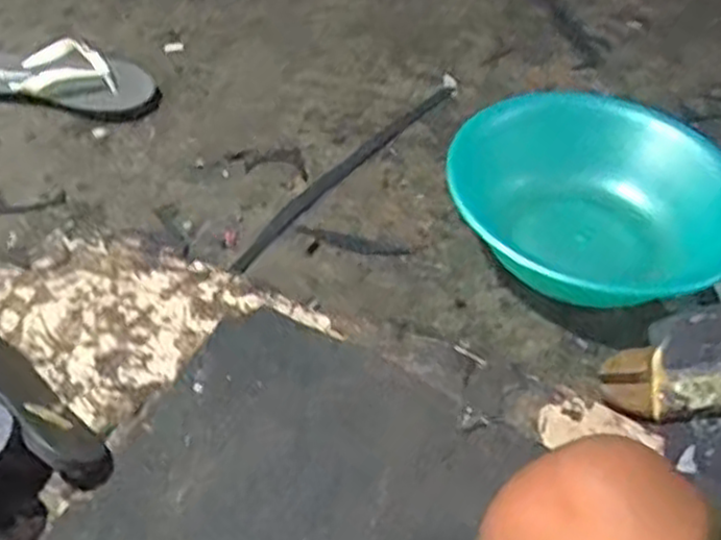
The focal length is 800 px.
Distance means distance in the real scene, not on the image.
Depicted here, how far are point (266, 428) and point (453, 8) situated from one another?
0.635 metres

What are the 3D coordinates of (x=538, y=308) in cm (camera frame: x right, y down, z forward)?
(18.6, 4.0, 83.2)

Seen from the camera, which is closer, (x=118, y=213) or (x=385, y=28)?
(x=118, y=213)

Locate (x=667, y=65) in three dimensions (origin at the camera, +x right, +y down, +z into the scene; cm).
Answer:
(44.8, -29.9, 115.6)

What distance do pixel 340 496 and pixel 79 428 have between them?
0.223 metres

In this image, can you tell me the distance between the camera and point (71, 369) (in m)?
0.741

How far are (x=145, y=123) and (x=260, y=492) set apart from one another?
51.1cm

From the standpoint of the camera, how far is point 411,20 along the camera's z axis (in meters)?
1.131

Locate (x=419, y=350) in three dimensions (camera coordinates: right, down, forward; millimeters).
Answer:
(55, 74, 736)

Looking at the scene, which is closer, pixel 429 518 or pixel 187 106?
pixel 429 518

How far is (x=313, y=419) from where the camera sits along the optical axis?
0.708 meters

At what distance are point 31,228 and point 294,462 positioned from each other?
0.398m

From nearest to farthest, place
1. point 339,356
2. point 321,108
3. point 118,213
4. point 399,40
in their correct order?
1. point 339,356
2. point 118,213
3. point 321,108
4. point 399,40

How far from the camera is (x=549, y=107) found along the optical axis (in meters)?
0.856

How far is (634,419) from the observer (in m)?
0.722

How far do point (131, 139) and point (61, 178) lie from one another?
0.314 feet

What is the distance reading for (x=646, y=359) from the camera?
741mm

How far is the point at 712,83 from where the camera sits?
120.5 cm

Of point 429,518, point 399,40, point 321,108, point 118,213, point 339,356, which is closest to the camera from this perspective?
point 429,518

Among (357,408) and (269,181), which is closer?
(357,408)

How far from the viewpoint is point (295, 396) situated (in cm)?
72.1

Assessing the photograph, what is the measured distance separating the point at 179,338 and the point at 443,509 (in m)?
0.288

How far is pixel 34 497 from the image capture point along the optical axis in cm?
65.4
